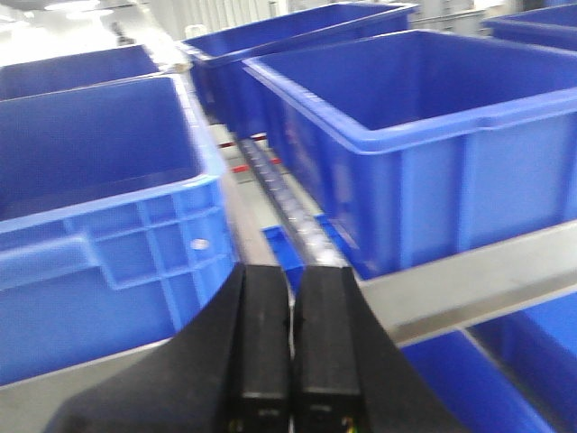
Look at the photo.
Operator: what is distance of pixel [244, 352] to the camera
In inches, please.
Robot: Depth: 3.5 in.
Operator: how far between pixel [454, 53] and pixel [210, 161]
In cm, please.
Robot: Straight line: 56.0 cm.
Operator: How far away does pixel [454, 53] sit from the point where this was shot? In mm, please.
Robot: Its depth is about 752 mm.
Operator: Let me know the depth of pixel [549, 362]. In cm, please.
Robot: It's about 83.7 cm away.
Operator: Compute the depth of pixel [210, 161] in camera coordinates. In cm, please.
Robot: Maybe 37.1 cm.
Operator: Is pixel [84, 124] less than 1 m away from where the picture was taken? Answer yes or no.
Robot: Yes.
